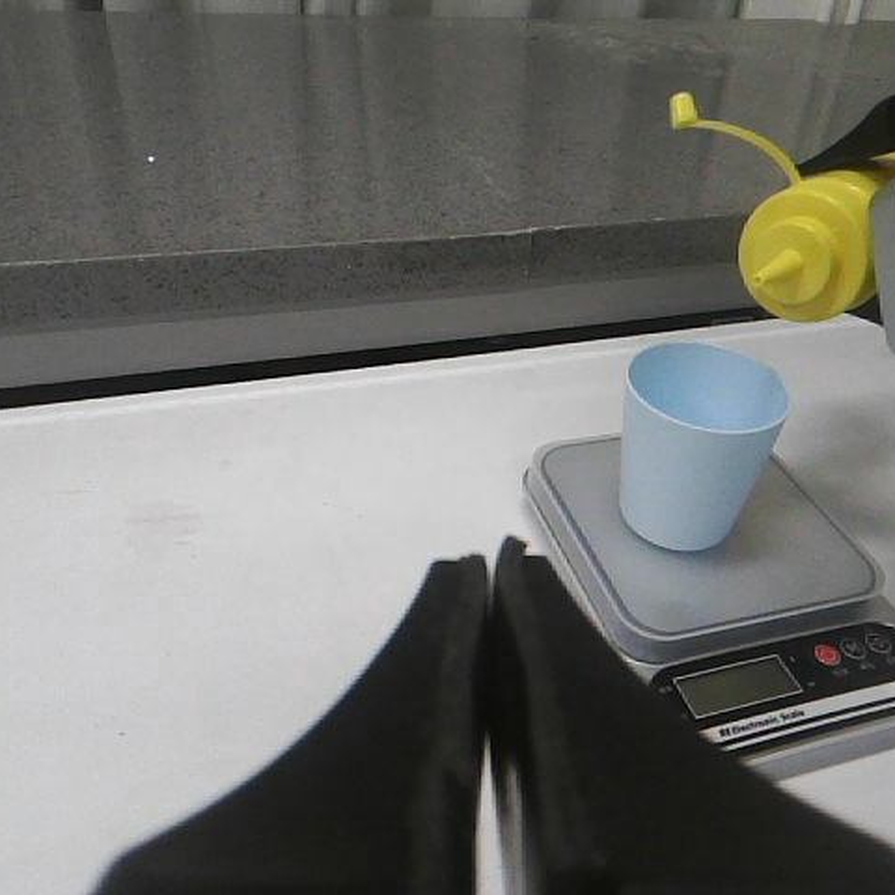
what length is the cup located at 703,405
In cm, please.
around 9.8cm

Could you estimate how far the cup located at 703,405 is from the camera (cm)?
around 45.3cm

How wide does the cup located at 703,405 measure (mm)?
around 68mm

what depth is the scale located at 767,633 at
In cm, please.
around 42.4cm

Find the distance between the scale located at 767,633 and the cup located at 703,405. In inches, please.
around 4.4in

